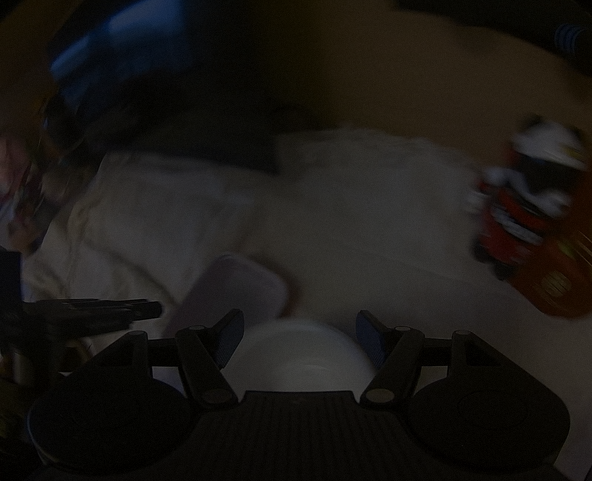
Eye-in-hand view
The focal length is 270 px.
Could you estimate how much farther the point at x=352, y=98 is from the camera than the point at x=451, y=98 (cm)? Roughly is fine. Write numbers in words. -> nine centimetres
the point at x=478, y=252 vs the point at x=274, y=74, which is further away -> the point at x=274, y=74
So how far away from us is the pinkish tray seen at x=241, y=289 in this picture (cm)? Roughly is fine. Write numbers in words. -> thirty-nine centimetres
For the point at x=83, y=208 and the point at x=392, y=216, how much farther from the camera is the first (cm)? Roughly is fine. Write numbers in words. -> nineteen centimetres
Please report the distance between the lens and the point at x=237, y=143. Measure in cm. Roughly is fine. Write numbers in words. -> thirty-nine centimetres
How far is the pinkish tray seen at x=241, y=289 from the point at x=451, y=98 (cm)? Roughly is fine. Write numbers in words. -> forty centimetres
